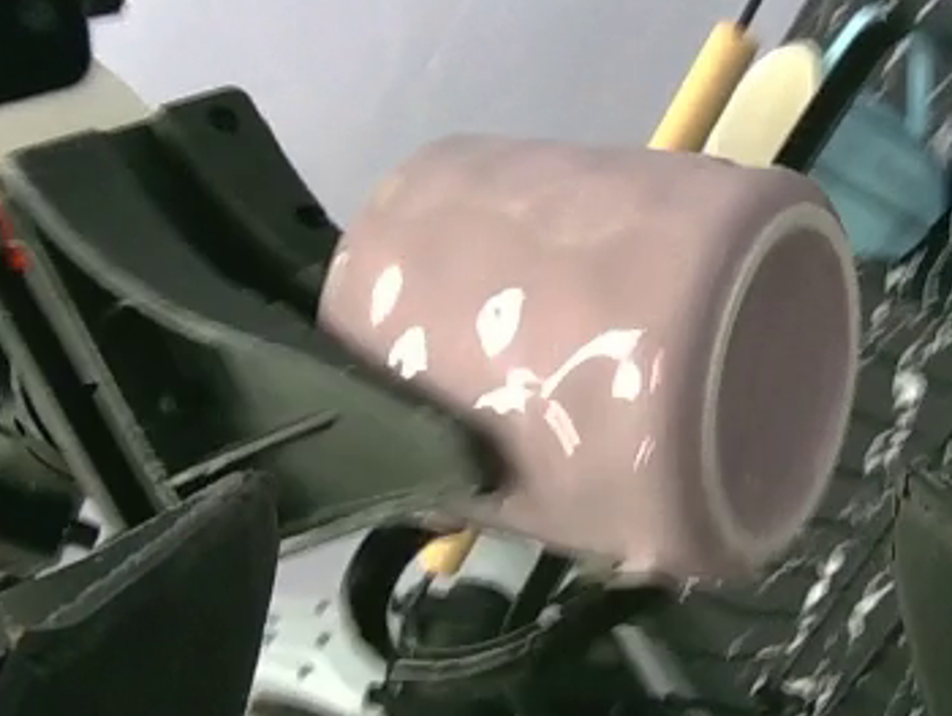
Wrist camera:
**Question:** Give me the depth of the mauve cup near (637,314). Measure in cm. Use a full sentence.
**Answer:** The camera sees the mauve cup near (637,314) at a depth of 17.7 centimetres.

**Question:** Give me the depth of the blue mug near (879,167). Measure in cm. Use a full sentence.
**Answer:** The camera sees the blue mug near (879,167) at a depth of 52.7 centimetres.

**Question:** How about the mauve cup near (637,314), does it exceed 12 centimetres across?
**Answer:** No.

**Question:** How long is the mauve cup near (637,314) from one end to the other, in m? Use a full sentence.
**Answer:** The real-world length of the mauve cup near (637,314) comes to approximately 0.109 metres.

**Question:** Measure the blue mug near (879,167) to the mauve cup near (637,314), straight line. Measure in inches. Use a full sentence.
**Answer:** Measured in 3D, the distance from the blue mug near (879,167) to the mauve cup near (637,314) is 15.2 inches.

